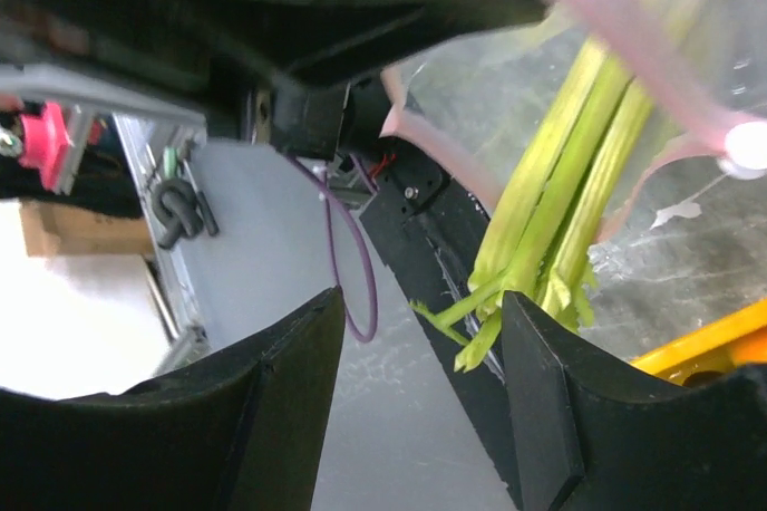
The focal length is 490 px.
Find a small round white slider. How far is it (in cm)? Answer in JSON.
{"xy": [757, 143], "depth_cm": 14.3}
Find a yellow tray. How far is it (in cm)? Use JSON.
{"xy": [695, 355], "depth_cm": 26.4}
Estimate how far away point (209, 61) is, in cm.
11.2
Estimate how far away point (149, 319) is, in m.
2.573
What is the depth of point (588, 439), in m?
0.063
